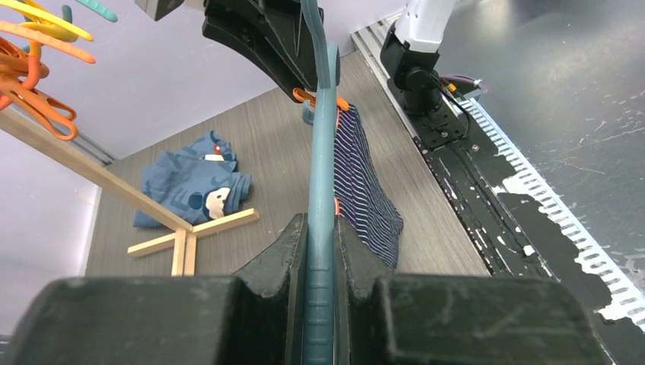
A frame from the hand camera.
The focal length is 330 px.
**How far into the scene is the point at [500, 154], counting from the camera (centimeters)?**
50.7

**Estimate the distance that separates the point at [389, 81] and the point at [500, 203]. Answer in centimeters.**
33.4

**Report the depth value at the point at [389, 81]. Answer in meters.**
0.671

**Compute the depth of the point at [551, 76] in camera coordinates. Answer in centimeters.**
55.3

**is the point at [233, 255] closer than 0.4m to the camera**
no

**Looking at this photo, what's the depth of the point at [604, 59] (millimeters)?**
536

